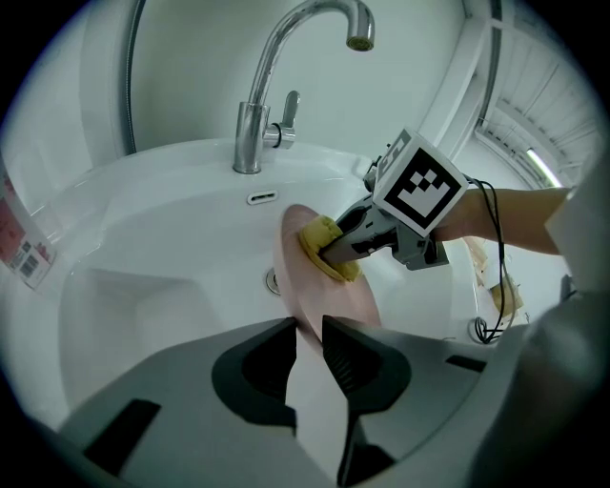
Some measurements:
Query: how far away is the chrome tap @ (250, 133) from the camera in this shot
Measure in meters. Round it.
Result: around 0.17 meters
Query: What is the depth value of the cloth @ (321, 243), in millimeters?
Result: around 193 millimeters
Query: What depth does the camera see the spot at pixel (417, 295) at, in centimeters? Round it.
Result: around 34 centimeters
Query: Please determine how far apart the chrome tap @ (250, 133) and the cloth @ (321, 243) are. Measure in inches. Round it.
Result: around 7 inches
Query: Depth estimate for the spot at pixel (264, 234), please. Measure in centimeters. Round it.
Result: around 26 centimeters
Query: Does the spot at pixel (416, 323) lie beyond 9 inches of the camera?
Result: yes
